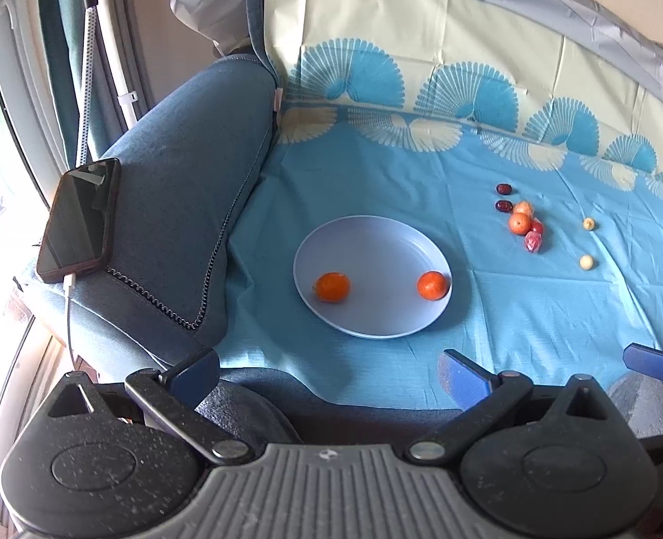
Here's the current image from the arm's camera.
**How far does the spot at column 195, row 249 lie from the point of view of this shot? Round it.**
35 cm.

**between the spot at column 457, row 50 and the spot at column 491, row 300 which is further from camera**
The spot at column 457, row 50.

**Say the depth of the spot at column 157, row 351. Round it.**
27 cm.

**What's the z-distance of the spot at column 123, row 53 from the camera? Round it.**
64 cm.

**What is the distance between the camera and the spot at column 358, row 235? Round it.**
46 cm.

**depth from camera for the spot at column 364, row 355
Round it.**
36 cm.

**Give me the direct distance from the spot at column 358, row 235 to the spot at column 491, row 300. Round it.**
20 cm.

